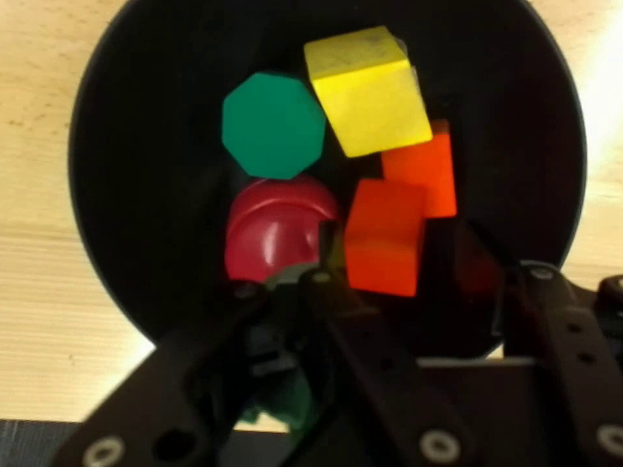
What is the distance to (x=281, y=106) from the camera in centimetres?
17.1

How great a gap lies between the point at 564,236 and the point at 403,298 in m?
0.08

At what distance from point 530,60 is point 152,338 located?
16.2 cm

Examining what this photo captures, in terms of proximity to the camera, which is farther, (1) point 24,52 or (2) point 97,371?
(2) point 97,371

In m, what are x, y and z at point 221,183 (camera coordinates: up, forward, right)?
(0.023, 0.218, -0.041)

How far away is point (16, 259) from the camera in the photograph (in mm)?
242

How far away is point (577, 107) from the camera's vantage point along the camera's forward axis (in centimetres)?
14.7

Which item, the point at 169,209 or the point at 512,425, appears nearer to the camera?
the point at 512,425

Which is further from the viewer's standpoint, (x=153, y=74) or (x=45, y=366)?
(x=45, y=366)

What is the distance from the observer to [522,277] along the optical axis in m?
0.13

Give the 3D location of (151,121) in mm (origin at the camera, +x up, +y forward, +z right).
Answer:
(41, 178, -59)

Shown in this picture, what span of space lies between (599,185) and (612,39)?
0.213 ft

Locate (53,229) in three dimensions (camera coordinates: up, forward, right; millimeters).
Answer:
(2, 236, -125)

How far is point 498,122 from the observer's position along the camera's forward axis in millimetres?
186

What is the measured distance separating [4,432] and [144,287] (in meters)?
1.60

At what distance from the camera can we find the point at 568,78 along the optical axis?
0.14 metres

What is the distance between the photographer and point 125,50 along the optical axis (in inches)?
5.81

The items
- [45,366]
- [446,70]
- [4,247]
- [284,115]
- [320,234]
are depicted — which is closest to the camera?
[320,234]

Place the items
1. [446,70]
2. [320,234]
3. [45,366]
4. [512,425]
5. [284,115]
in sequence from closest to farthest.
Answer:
[512,425] < [320,234] < [284,115] < [446,70] < [45,366]

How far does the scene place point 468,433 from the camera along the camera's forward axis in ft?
0.23

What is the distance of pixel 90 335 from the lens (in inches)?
10.19

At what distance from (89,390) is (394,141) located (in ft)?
0.72

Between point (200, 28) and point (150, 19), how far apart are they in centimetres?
2.4
